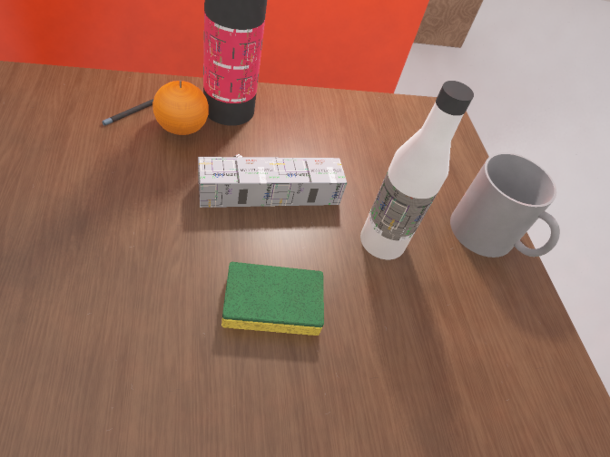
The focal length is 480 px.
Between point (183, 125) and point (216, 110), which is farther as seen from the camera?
point (216, 110)

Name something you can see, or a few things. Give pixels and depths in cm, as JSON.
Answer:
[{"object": "sponge", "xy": [273, 299], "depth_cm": 50.3}, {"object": "pen", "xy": [127, 112], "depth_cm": 66.8}, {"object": "box", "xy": [270, 181], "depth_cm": 58.2}, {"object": "bottle", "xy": [415, 176], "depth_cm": 48.7}]

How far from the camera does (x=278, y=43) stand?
40.99 inches

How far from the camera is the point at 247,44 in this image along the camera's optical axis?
605 mm

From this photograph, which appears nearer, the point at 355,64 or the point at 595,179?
the point at 355,64

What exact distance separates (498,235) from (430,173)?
17.1cm

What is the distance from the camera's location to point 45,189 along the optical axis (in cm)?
57.2

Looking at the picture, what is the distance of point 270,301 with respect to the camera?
501mm

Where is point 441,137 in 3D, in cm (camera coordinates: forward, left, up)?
(46.0, -13.2, 8.8)

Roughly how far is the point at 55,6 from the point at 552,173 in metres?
1.64

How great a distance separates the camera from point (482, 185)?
578 mm

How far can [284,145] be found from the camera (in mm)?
693

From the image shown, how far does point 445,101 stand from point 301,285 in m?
0.24

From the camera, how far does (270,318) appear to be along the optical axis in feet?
1.60

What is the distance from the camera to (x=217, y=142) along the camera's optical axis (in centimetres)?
67.2

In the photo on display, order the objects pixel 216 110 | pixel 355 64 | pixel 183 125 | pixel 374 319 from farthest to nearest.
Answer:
pixel 355 64 → pixel 216 110 → pixel 183 125 → pixel 374 319

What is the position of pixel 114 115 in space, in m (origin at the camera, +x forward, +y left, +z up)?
(0.659, 0.260, 0.154)

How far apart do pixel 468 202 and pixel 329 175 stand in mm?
181
